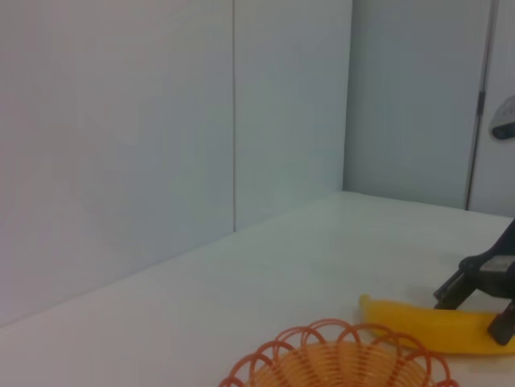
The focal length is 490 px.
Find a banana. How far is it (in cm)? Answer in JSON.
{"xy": [456, 332], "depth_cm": 42.9}
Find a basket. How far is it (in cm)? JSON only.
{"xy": [301, 358], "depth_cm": 37.6}
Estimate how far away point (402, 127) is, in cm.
99.4
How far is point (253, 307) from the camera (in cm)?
51.9
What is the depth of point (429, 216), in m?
0.869
